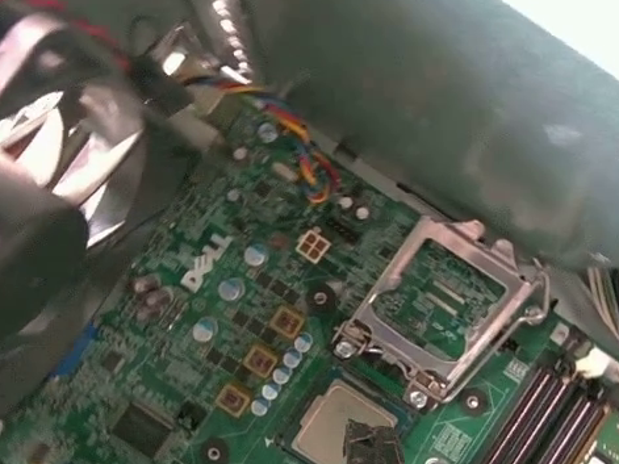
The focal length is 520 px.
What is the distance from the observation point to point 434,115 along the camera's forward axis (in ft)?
0.425

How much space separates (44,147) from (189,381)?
12.7 cm

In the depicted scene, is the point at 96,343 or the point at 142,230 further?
the point at 96,343

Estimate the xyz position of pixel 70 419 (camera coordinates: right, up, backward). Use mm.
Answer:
(-95, -75, -211)

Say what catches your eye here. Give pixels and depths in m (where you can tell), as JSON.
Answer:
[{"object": "cpu", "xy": [338, 421]}, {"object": "fan", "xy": [15, 183], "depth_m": 0.109}]

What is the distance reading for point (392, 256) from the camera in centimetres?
21.1

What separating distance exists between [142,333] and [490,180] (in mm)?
147

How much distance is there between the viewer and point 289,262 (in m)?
0.212

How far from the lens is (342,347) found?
0.680 ft

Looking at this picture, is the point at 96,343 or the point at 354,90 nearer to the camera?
the point at 354,90

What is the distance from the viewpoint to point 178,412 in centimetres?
20.9

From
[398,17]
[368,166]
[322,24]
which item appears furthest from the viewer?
[368,166]

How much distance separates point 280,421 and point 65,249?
4.76 inches

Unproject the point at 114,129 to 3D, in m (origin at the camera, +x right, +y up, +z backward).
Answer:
(-0.051, 0.027, -0.140)

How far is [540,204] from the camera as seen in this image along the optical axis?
138 millimetres

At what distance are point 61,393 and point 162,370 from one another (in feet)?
0.135

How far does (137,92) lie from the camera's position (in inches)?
4.40

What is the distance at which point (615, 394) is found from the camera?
0.186m
